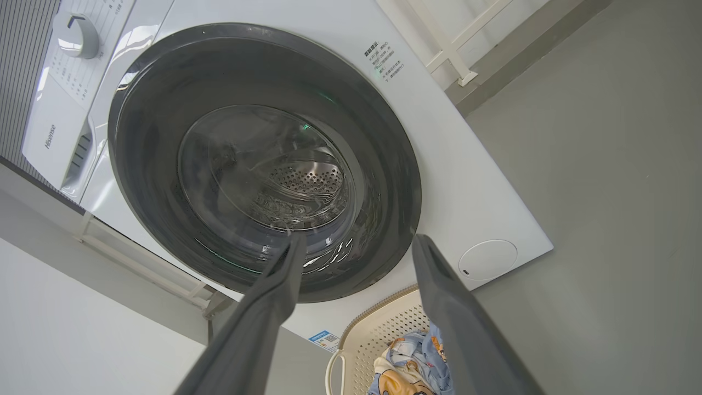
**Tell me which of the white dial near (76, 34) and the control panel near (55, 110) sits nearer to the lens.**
white dial

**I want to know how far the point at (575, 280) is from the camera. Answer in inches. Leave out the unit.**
17.3

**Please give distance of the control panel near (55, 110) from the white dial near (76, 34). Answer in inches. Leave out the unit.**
5.6

